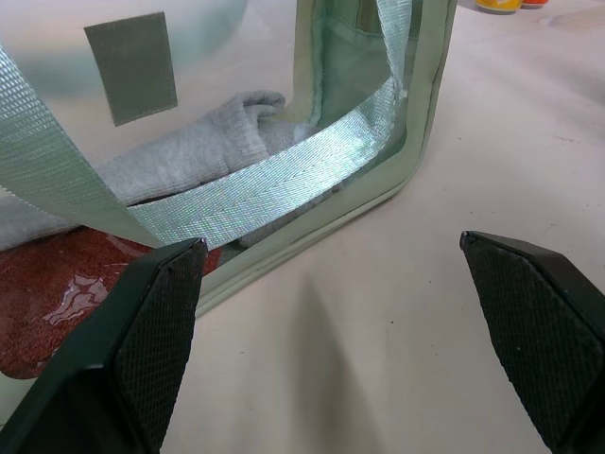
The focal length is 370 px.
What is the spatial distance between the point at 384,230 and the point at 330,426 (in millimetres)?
107

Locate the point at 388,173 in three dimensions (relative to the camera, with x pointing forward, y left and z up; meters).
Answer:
(0.206, -0.047, 0.029)

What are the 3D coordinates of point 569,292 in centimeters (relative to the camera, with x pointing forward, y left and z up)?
(6.5, -4.6, -1.2)

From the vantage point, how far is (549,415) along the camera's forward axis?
67 millimetres

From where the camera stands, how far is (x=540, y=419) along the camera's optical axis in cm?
6.9

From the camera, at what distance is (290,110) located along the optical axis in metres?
0.271

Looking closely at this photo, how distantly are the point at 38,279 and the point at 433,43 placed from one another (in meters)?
0.209

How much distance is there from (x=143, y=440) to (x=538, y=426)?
0.071 meters

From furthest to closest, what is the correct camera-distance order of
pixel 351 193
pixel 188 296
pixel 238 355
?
1. pixel 351 193
2. pixel 238 355
3. pixel 188 296

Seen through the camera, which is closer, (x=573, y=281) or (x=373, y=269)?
(x=573, y=281)

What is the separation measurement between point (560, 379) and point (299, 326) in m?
0.109

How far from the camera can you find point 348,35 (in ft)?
0.697

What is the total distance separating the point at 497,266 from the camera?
86 mm

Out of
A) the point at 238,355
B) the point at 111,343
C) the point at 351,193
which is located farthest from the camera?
the point at 351,193

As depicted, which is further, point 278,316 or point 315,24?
point 315,24

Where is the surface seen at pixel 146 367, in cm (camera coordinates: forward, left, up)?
(6.4, 2.7, -2.4)

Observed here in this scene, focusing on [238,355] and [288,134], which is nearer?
[238,355]

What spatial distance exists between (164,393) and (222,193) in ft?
0.302

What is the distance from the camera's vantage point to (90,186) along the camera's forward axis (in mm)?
109

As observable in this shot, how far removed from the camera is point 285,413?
135mm

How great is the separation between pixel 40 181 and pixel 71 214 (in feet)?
0.047

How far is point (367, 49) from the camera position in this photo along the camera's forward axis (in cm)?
20.6

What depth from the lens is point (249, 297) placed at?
0.567 ft
